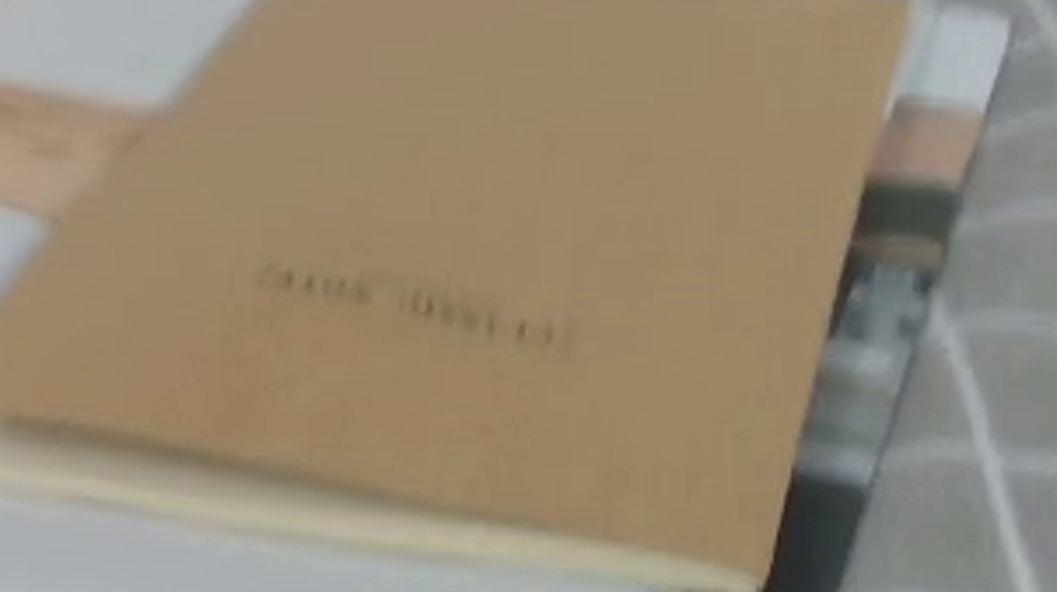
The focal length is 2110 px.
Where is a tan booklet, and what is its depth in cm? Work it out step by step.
Position in the image: (463, 274)
Opposite edges: (85, 187), (832, 300)
Size in pixels = sqrt((832 - 85)**2 + (300 - 187)**2) = 755 px
Actual size ~ 14.4 cm
Depth = focal length * actual size / size in pixels = 2110 * 14.4 / 755 = 40.2 cm
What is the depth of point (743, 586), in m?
0.327
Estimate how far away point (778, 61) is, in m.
0.444
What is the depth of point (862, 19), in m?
0.459
